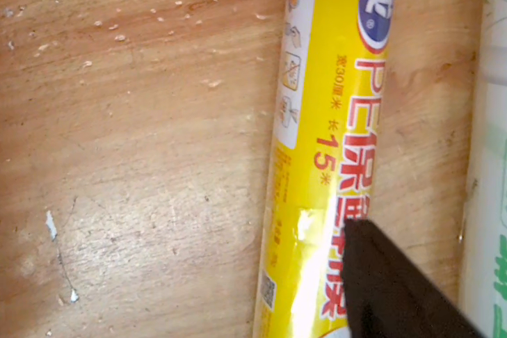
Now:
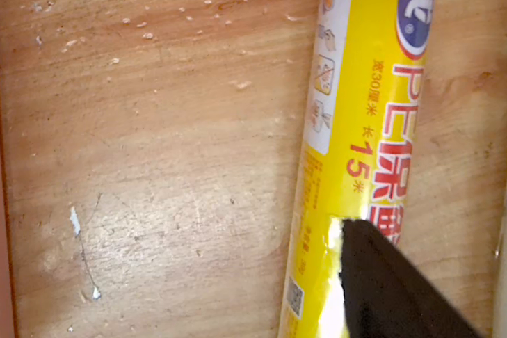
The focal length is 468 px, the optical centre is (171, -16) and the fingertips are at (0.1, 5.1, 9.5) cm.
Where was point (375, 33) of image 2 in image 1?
[338, 29]
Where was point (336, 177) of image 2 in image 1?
[305, 170]
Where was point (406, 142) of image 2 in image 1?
[370, 133]
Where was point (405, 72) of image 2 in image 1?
[367, 66]
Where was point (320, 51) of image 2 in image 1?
[287, 48]
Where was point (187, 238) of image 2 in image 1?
[163, 237]
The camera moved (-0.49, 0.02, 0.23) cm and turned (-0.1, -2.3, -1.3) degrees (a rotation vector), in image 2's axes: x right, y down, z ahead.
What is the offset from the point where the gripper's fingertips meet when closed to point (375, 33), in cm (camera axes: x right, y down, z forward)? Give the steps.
In image 1: (338, 29)
Lens distortion: small
Corrected for the turn = (338, 29) rotated by (0.1, 2.3, 1.3) degrees = (358, 33)
Shift in x = 358 - 375 = -17 px
Pixels from centre = 358 - 171 = 187 px
Depth = (focal length · move right - pixels from centre · move ahead) / shift = (468 · (-0.49) - 187 · 0.23) / (-17) = (-229.32 - 43.01) / (-17) = -272.33 / (-17) = 16.0 cm
Right of the camera = (x - centre x) · depth / focal length = (375 - 171) · 16.0 / 468 = 7.0 cm
Down from the camera = (y - centre y) · depth / focal length = (33 - (-16)) · 16.0 / 468 = 1.7 cm
From the fingertips = (right, down, depth) - fingertips = (7.0, 1.7, 16.0) - (0.1, 5.1, 9.5) = (6.9, -3.4, 6.5) cm
Would closing now pinch that exact spot? no
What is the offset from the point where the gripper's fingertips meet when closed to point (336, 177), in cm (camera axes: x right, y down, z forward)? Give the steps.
In image 1: (305, 170)
Lens distortion: small
Corrected for the turn = (305, 170) rotated by (0.1, 2.3, 1.3) degrees = (321, 175)
Shift in x = 321 - 336 = -15 px
Pixels from centre = 321 - 171 = 150 px
Depth = (focal length · move right - pixels from centre · move ahead) / shift = (468 · (-0.49) - 150 · 0.23) / (-15) = (-229.32 - 34.5) / (-15) = -263.82 / (-15) = 17.6 cm
Right of the camera ≈ 6.2 cm
Down from the camera ≈ 6.8 cm
From the fingertips = (right, down, depth) - fingertips = (6.2, 6.8, 17.6) - (0.1, 5.1, 9.5) = (6.1, 1.7, 8.1) cm
Would closing now pinch that exact spot? no
